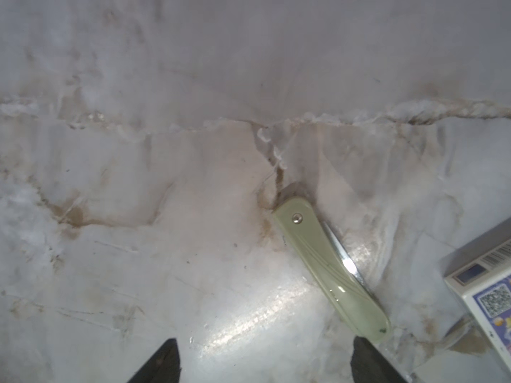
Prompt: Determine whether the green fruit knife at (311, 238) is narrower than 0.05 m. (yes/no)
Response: Yes

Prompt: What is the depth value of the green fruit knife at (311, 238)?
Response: Estimated at 13.6 cm.

